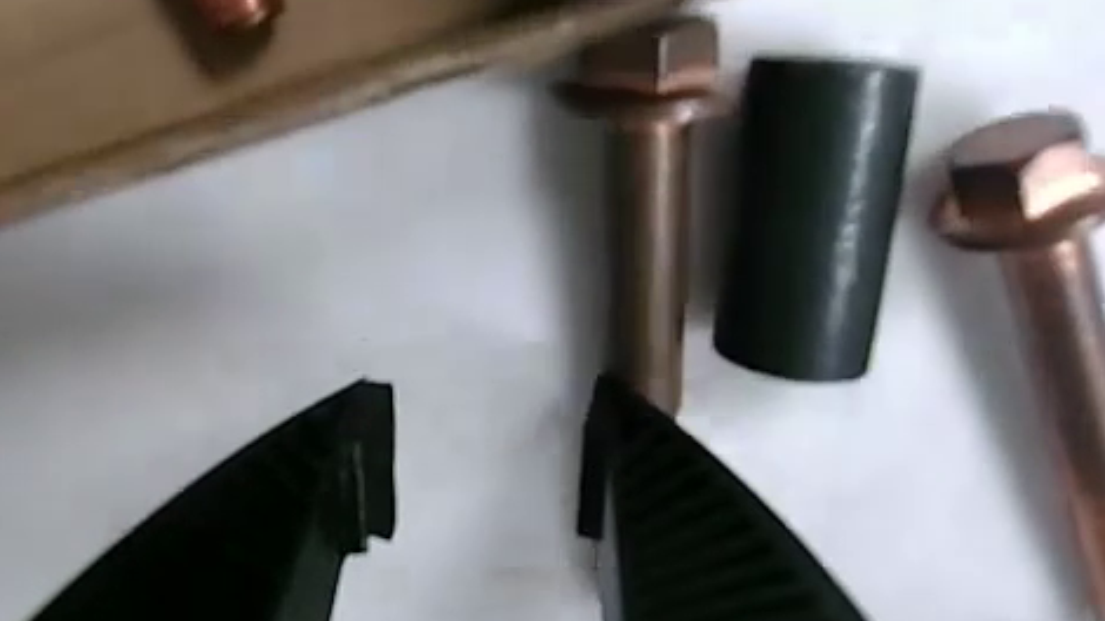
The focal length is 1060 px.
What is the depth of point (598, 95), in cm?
11.7
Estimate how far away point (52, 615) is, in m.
0.09
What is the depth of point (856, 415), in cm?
13.5
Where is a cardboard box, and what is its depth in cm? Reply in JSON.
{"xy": [50, 102], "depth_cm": 12.3}
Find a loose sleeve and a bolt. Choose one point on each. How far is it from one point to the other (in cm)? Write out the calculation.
Loose sleeve: pixel (821, 250), depth: about 11.4 cm
Bolt: pixel (645, 231), depth: about 12.1 cm
Difference across the image: about 1.8 cm
Depth difference = 12.1 - 11.4 = 0.7 cm
Distance = sqrt(difference across the image^2 + depth difference^2) = sqrt(1.8^2 + 0.7^2) = 1.9 cm
